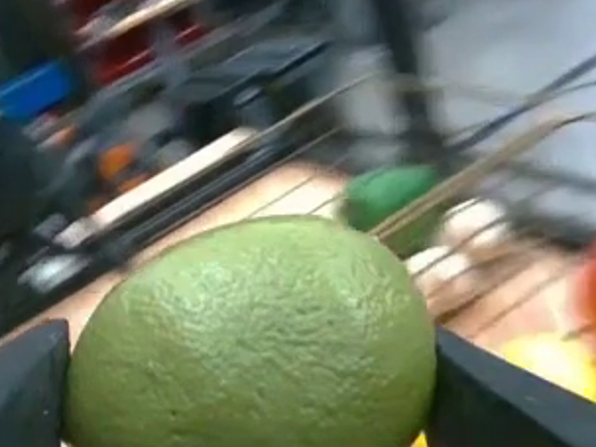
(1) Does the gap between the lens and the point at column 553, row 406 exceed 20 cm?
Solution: no
